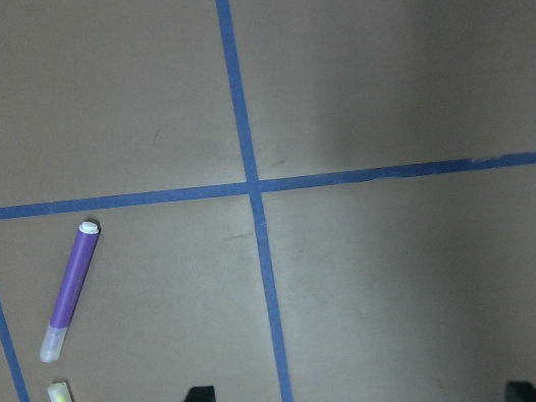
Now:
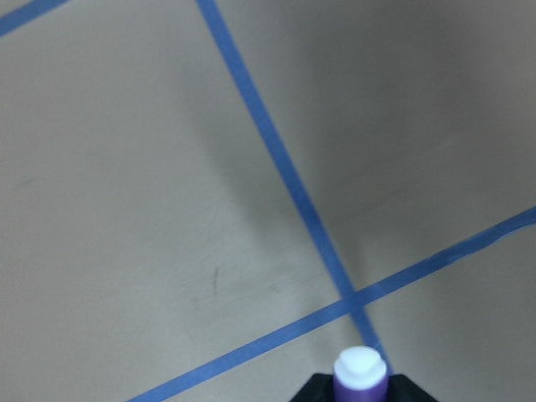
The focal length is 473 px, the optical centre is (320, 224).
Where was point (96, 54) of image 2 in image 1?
out of view
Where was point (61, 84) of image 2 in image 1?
out of view
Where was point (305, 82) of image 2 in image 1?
out of view
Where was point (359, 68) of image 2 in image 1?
out of view
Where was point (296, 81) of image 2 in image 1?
out of view
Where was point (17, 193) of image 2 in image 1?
out of view
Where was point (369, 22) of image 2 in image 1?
out of view
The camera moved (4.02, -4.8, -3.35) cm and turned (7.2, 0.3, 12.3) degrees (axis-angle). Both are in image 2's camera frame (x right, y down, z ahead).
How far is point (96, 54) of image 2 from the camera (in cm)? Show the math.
Same point in image 1: out of view, so can't triangulate
Estimated depth ≈ 27.8 cm
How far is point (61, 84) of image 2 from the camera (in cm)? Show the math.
Same point in image 1: out of view, so can't triangulate
Estimated depth ≈ 27.9 cm
